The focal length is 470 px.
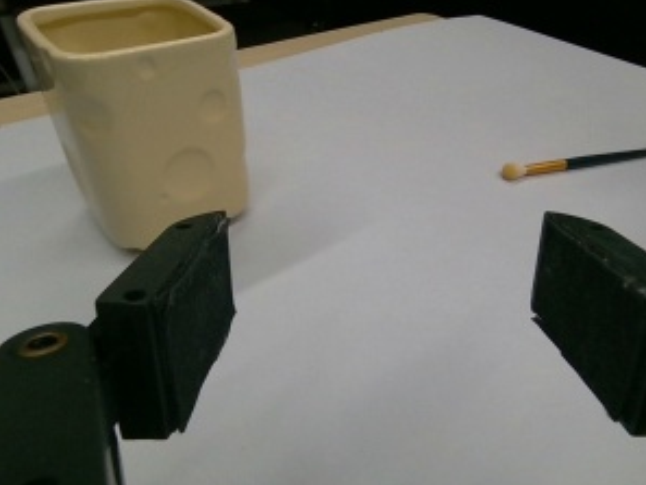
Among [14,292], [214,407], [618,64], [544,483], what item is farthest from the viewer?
[618,64]

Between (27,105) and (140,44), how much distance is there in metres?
0.237

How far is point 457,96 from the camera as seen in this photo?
433 millimetres

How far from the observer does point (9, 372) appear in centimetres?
6.7

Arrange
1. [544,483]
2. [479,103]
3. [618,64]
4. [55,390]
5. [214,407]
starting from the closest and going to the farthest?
1. [55,390]
2. [544,483]
3. [214,407]
4. [479,103]
5. [618,64]

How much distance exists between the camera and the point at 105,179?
22.8 cm

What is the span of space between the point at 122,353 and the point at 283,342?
0.495ft

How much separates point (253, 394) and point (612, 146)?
13.61 inches

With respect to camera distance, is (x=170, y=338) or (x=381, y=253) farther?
(x=381, y=253)

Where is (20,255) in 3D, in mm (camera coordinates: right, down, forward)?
(-162, 7, 264)

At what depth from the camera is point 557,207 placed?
0.305m

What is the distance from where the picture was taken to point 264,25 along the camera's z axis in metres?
1.240

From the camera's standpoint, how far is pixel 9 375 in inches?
2.63

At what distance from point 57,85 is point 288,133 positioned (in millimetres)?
190

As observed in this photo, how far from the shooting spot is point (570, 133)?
15.15 inches

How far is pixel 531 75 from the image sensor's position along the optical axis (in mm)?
482

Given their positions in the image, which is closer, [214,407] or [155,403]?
[155,403]

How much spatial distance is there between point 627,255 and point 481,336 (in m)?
0.152

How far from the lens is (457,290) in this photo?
248 millimetres

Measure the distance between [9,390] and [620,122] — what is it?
476 millimetres

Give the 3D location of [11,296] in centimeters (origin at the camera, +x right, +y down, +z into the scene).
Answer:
(-15.2, 2.7, 24.1)

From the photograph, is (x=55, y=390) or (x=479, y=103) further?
(x=479, y=103)

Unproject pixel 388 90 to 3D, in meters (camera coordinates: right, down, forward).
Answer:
(0.062, -0.143, 0.439)
